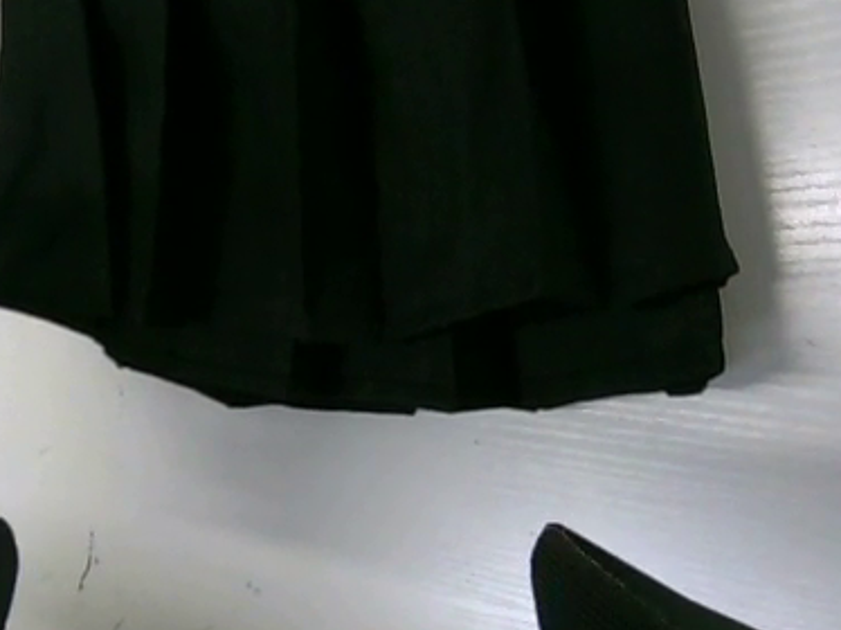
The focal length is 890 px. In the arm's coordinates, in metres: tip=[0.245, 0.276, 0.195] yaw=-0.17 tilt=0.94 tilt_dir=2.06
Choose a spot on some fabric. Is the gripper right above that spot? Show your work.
Fabric: at (327, 151)
Spot straight below the gripper: (652, 416)
Error right in the picture ≈ -0.094 m
Error up in the picture ≈ 0.084 m
Picture right, in the arm's axes = (cos(yaw), sin(yaw)) = (cos(-0.17), sin(-0.17)) = (0.986, -0.169)
Picture up, in the arm's axes = (-sin(yaw), cos(yaw)) = (0.169, 0.986)
Move = error right * picture right + error up * picture up = -0.094 * (0.986, -0.169) + 0.084 * (0.169, 0.986) = (-0.078, 0.099) m
Target = tip + move = (0.245, 0.276) + (-0.078, 0.099) = (0.167, 0.375) m
Length of the move = sqrt((-0.078)^2 + 0.099^2) = 0.126 m
Lined up (within 0.02 m)? 0.126 >= 0.02, so no
